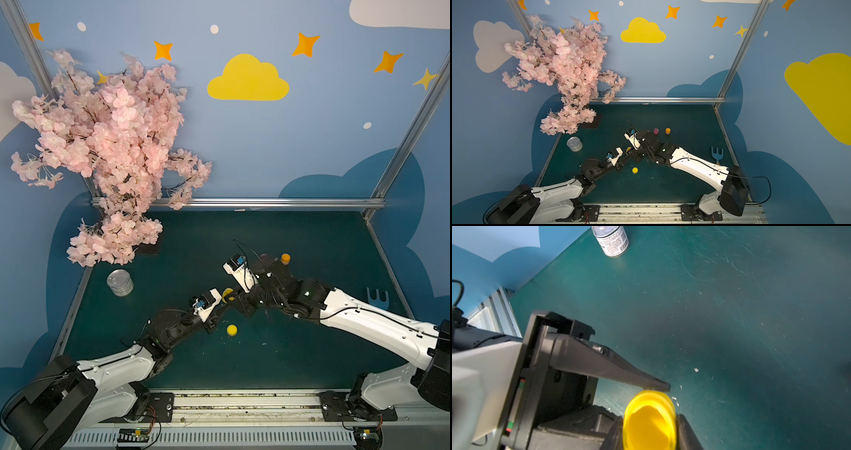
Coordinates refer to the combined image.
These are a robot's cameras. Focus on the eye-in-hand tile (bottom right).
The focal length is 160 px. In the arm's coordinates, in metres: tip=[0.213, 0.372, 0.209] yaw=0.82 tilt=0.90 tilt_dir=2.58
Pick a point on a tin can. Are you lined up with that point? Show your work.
Tin can: at (611, 234)
Going straight down, the gripper lands at: (648, 427)
Gap right in the picture ≈ -0.122 m
Gap up in the picture ≈ 0.362 m
Picture right, in the arm's axes = (cos(yaw), sin(yaw)) = (cos(0.82), sin(0.82)) = (0.682, 0.731)
Picture up, in the arm's axes = (-sin(yaw), cos(yaw)) = (-0.731, 0.682)
Move = gap right × picture right + gap up × picture up = -0.122 × (0.682, 0.731) + 0.362 × (-0.731, 0.682) = (-0.348, 0.158) m
Target = tip + move = (0.213, 0.372) + (-0.348, 0.158) = (-0.135, 0.530) m
Length of the move = √((-0.348)² + 0.158²) = 0.382 m
Lined up (within 0.02 m)? 0.382 ≥ 0.02, so no
